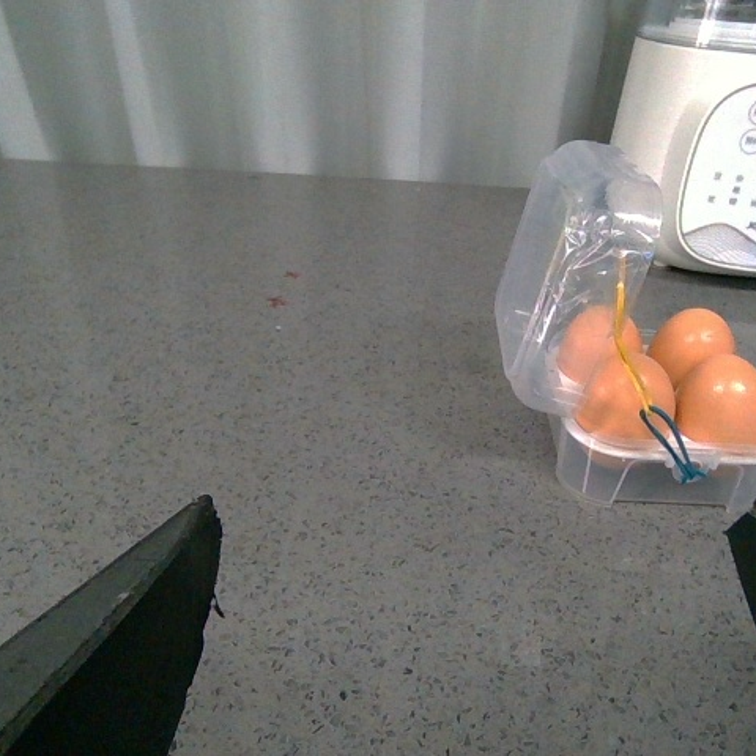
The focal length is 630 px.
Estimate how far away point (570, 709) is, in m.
0.195
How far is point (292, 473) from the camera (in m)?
0.285
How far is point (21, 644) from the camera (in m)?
0.067
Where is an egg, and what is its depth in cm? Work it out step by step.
Pixel: (723, 397)
Endpoints: (725, 355), (725, 444)
Span in pixels = 444 - 355 = 89 px
Physical span ≈ 3.8 cm
Distance = focal length * physical span / span in pixels = 630 * 3.8 / 89 = 26.9 cm
